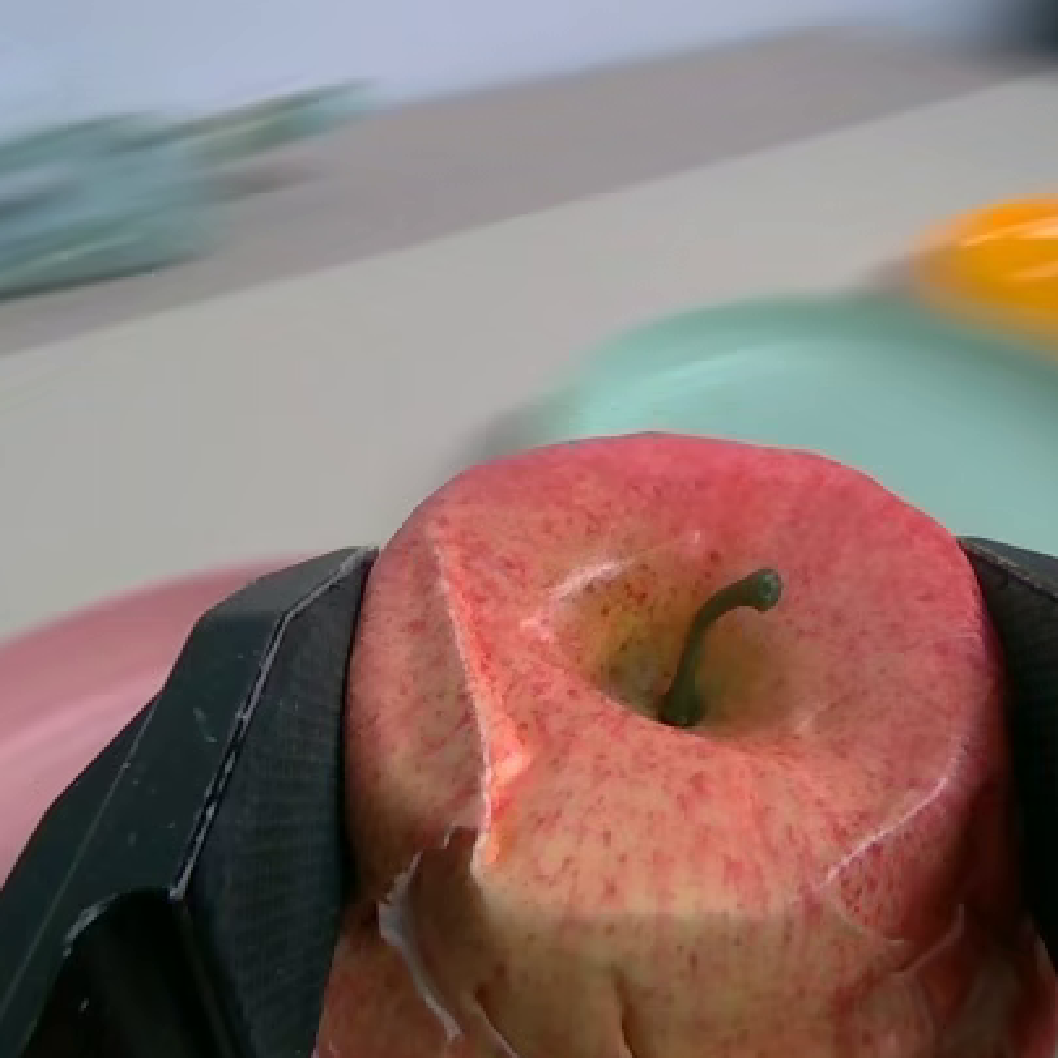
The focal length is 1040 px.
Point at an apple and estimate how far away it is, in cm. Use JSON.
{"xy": [677, 758], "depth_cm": 7.5}
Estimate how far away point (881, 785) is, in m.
0.07
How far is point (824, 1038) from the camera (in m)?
0.07
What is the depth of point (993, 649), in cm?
8.3
